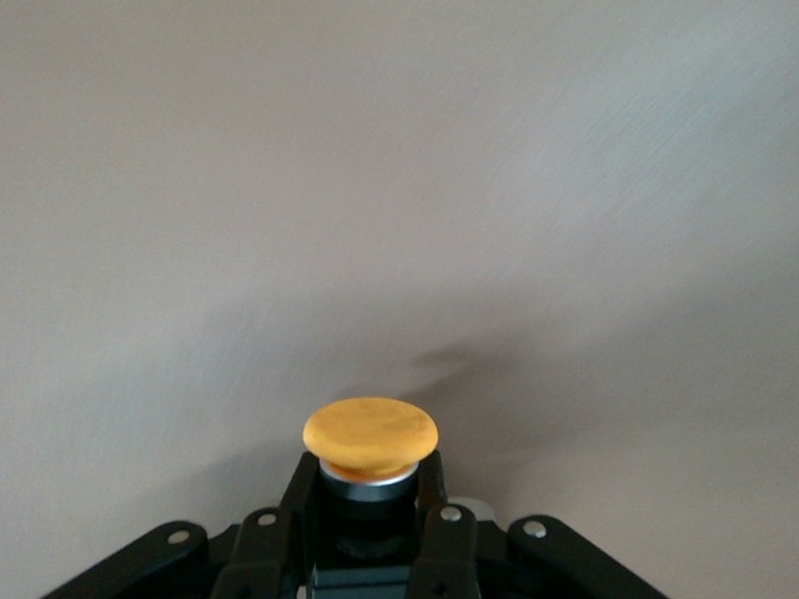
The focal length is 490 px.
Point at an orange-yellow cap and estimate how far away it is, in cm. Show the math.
Location: (370, 437)
Edges: (303, 439), (437, 439)
Size in the image = 437 - 303 = 134 px
Physical size ≈ 3.7 cm
Distance = focal length · physical size / size in the image = 490 · 3.7 / 134 = 13.5 cm
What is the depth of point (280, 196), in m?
0.19
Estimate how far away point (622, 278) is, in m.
0.18
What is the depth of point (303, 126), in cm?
18.9
